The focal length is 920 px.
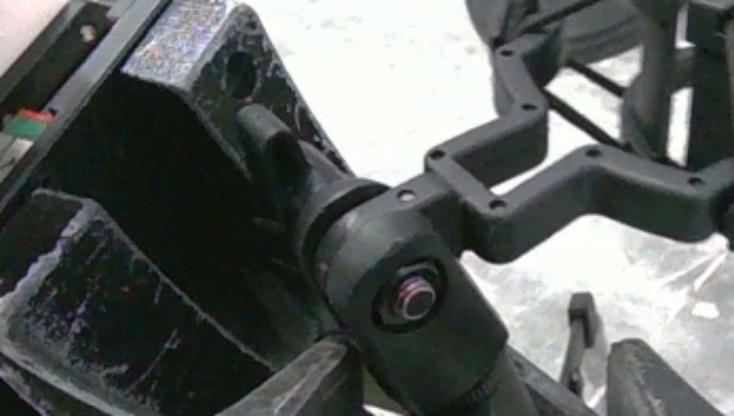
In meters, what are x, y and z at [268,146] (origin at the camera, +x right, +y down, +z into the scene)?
(-0.014, -0.009, 0.145)

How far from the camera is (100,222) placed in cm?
13.1

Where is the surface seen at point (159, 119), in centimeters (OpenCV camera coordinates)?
(-3.1, -1.3, 14.8)

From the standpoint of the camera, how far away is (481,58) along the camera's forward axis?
16.54 inches

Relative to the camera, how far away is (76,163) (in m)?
0.140

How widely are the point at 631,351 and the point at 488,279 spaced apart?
218 millimetres

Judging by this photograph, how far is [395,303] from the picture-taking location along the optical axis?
123mm

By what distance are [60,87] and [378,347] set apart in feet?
0.213

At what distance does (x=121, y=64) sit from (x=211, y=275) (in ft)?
0.120

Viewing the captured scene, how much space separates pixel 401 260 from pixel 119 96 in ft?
0.173

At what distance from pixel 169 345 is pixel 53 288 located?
0.021 metres

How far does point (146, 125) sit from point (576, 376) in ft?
0.660

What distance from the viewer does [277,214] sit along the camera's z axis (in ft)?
0.493

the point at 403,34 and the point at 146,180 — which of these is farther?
the point at 403,34

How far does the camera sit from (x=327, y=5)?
49.0 cm

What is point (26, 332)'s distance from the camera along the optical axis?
0.124 m

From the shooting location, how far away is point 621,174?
127mm

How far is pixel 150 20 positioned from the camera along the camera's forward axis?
150 mm

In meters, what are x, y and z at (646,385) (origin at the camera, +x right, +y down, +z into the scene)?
(0.036, 0.023, 0.112)
